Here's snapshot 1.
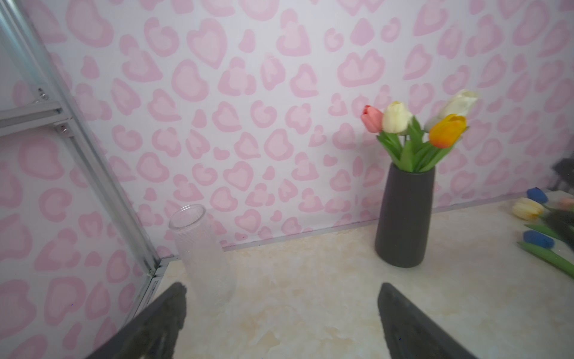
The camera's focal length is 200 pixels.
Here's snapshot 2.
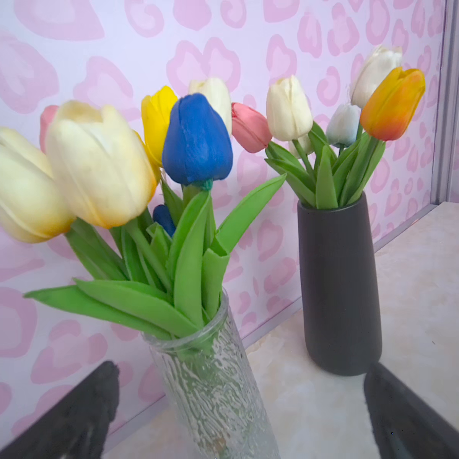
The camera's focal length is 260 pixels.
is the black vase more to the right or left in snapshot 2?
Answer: Right
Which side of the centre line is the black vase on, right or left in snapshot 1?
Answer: Right
